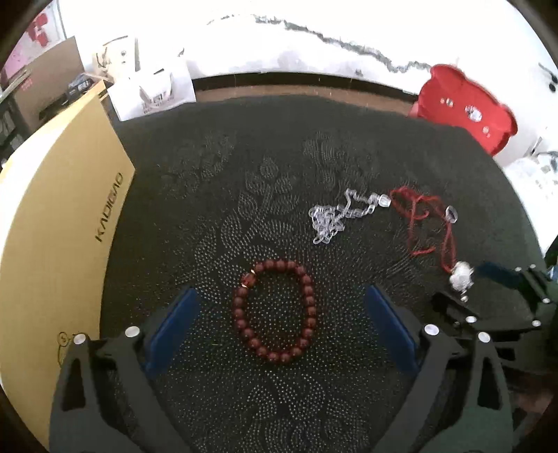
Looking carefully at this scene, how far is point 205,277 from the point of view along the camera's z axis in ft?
0.485

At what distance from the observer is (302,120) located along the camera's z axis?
9.81 inches

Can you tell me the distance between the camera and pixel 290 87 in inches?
47.31

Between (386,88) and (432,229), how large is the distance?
1581 mm

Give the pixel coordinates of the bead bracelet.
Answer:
(276,310)

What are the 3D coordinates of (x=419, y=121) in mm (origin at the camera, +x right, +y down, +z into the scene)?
(246, -185, 285)

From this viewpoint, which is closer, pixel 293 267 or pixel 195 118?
pixel 293 267

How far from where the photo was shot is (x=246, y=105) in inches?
10.52

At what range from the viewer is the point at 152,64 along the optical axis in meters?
0.929

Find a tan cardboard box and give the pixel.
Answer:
(52,223)

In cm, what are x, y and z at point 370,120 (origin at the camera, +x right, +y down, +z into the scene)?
(13.1, -15.3, 26.3)

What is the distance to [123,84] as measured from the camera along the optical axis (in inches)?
27.67

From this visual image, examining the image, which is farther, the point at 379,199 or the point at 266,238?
the point at 379,199

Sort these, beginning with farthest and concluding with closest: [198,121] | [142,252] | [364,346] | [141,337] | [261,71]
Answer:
[261,71] → [198,121] → [142,252] → [364,346] → [141,337]

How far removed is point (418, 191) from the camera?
0.198 m

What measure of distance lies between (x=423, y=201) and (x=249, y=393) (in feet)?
0.777

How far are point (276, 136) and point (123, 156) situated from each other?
0.172 metres

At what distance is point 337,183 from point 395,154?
0.105 meters

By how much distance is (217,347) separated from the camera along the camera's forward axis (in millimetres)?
123
